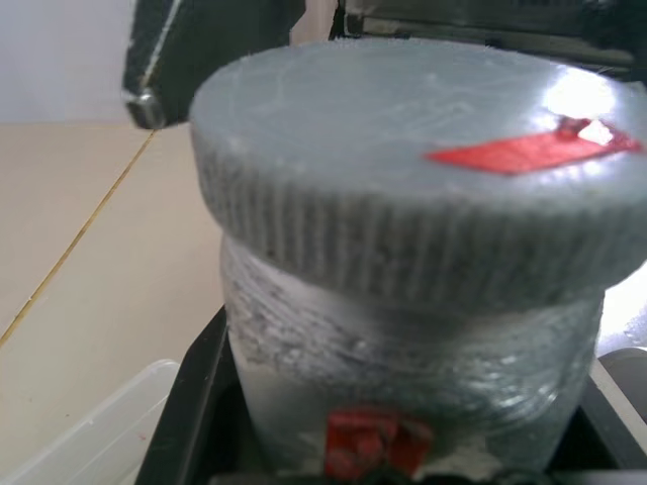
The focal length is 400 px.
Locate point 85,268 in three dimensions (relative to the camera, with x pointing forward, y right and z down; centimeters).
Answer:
(34.6, -21.0, 2.1)

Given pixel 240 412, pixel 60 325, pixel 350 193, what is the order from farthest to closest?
pixel 60 325, pixel 240 412, pixel 350 193

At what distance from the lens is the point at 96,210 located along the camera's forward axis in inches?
16.50

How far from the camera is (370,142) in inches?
2.02

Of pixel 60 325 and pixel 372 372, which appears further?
pixel 60 325

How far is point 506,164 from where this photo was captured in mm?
48

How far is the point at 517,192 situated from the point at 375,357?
0.03 meters

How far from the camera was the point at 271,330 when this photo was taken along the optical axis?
59mm

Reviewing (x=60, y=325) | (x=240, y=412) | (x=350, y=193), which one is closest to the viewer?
(x=350, y=193)

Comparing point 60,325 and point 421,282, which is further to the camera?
point 60,325

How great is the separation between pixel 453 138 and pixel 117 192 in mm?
470

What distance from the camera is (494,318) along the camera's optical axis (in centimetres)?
5.2

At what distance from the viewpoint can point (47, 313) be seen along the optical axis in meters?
0.31

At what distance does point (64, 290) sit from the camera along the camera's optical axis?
0.33 metres

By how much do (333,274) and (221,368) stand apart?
29 mm

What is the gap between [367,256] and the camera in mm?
48

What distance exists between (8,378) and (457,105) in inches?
12.72

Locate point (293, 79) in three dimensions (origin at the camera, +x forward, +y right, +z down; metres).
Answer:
(0.064, -0.005, -0.027)

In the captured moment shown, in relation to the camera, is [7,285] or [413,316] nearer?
[413,316]

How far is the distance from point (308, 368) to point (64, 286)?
348mm

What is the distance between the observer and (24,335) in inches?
11.34

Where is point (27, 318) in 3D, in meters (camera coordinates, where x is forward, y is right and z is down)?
(0.301, -0.228, 0.058)
